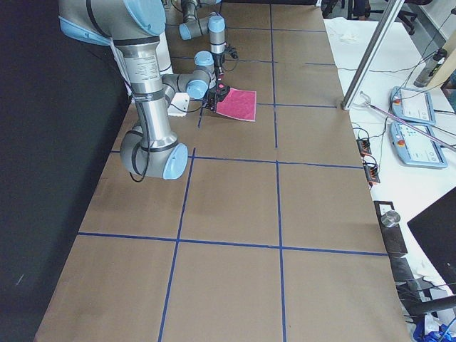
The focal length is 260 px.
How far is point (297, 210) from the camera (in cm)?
109.3
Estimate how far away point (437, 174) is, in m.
1.320
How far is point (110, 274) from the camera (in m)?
0.949
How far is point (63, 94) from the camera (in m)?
1.011
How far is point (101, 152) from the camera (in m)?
1.376
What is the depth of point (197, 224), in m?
1.059
